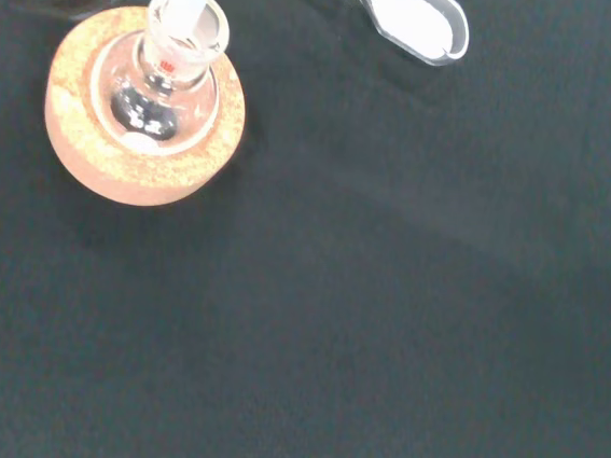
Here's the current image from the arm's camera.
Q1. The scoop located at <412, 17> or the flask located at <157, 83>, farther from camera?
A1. scoop

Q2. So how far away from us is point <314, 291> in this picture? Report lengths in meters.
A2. 0.314

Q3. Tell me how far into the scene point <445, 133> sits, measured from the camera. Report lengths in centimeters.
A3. 36.6

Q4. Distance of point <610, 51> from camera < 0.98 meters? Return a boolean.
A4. true

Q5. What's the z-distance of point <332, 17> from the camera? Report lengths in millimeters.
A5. 349

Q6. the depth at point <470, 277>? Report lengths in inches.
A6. 13.9

